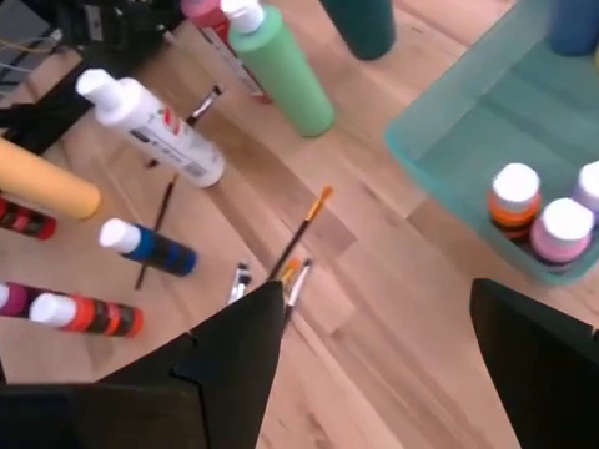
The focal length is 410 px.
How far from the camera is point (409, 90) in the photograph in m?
0.416

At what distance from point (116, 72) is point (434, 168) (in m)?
0.487

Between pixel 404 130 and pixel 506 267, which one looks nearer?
pixel 506 267

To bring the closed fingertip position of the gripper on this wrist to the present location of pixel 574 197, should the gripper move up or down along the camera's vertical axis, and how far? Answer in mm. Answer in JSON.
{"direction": "up", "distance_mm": 36}

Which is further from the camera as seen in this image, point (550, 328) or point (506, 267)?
point (506, 267)

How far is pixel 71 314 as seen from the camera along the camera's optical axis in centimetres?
38.6

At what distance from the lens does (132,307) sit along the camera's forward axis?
0.453 meters

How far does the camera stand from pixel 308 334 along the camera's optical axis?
0.368 m

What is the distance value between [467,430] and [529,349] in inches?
10.42

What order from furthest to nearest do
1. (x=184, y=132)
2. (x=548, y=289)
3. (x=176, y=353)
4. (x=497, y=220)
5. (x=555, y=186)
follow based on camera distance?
(x=184, y=132) > (x=555, y=186) > (x=548, y=289) > (x=497, y=220) > (x=176, y=353)

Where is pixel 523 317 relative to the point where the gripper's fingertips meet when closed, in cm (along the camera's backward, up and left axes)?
(3.2, 0.0, -2.1)

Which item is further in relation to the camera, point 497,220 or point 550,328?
point 497,220

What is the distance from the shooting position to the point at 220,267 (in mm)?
435

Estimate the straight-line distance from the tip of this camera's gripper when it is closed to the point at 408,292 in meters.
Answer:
0.251

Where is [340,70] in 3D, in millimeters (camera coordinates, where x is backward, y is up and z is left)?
(-464, 179, -48)

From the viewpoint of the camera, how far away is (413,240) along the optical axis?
358 millimetres

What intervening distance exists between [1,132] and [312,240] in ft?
1.823

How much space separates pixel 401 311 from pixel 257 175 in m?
0.220

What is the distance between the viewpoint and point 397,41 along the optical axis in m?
0.445

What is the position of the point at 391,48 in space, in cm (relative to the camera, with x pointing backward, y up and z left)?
(-44.4, 19.9, -10.4)

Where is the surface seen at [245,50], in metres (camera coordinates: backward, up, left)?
(-0.336, 0.142, 0.043)

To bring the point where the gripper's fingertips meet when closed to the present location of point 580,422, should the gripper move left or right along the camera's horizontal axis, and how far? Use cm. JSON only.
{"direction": "right", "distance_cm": 2.2}

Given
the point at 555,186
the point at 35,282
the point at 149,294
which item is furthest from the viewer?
the point at 35,282

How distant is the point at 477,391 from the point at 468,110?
256mm

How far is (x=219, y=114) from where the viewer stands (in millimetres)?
517

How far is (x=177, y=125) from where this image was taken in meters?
0.412

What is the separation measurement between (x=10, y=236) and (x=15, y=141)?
145 mm
